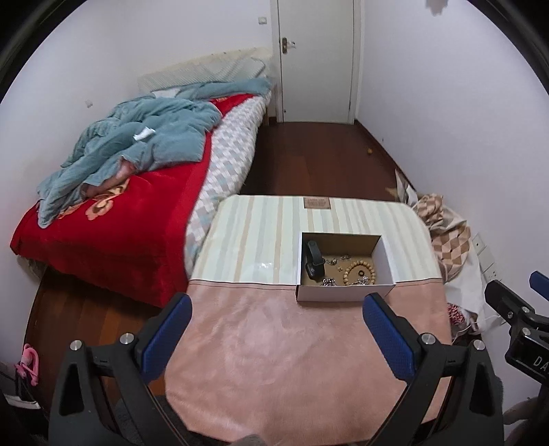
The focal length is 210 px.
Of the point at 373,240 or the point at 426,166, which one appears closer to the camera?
the point at 373,240

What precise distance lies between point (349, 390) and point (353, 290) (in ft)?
0.61

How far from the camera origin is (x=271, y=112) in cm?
218.3

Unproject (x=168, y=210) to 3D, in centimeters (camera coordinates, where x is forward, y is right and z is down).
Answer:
(50.3, -28.6, -5.9)

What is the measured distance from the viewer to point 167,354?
0.08 meters

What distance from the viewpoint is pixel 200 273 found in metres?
0.45

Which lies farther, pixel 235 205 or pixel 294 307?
pixel 235 205

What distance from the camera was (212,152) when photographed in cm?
75.8

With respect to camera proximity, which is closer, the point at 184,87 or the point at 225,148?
the point at 225,148

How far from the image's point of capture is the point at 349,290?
0.35 metres

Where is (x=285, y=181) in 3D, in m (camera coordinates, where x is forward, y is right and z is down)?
(1.439, 0.066, -0.359)

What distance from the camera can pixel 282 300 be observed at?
40.4cm

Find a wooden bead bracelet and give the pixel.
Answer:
[360, 273]

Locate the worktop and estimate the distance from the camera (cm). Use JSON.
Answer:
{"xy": [275, 343], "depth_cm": 34.4}

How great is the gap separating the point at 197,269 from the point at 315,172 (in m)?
1.28

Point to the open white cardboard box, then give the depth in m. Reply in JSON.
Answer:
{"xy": [343, 295], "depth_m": 0.368}

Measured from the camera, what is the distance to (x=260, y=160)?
5.416ft

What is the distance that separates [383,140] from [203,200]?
5.803ft

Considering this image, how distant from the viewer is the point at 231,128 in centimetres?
93.1

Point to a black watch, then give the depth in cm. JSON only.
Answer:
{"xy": [315, 262], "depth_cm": 40.4}

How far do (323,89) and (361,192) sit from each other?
4.869ft
